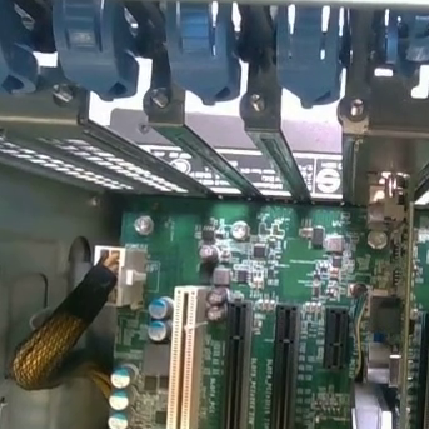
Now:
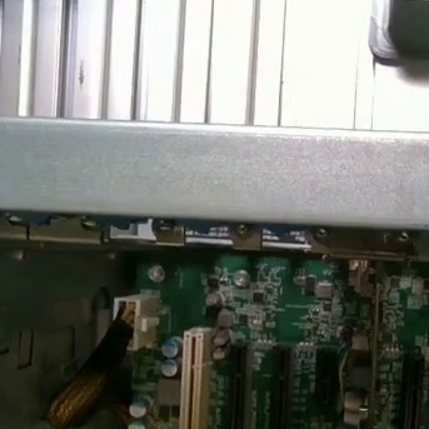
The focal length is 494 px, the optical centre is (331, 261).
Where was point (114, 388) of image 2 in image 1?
[93, 353]
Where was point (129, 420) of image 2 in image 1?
[110, 391]
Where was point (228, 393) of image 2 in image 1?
[224, 360]
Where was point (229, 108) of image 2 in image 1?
hidden
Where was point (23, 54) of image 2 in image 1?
out of view
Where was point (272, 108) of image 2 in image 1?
hidden
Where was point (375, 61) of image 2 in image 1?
out of view
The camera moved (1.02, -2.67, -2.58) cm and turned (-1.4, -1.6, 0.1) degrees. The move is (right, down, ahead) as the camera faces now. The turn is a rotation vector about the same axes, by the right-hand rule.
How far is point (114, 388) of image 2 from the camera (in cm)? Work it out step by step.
Match in image 1: (93, 353)
Lens distortion: small
With the camera's turn undone = (93, 353) rotated by (1.4, 1.6, -0.1) degrees = (111, 340)
Disparity in y = 340 - 388 = -48 px
Pixels from centre = 340 - 261 = 79 px
Depth = (focal length * move down - pixels from centre * move ahead) / disparity = (494 * (-2.67) - 79 * (-2.58)) / (-48) = (-1318.98 - (-203.82)) / (-48) = -1115.16 / (-48) = 23.2 cm
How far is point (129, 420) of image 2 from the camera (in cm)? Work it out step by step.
Match in image 1: (110, 391)
Lens distortion: small
With the camera's turn undone = (110, 391) rotated by (1.4, 1.6, -0.1) degrees = (128, 377)
Disparity in y = 377 - 420 = -43 px
Pixels from centre = 377 - 261 = 116 px
Depth = (focal length * move down - pixels from centre * move ahead) / disparity = (494 * (-2.67) - 116 * (-2.58)) / (-43) = (-1318.98 - (-299.28)) / (-43) = -1019.7 / (-43) = 23.7 cm
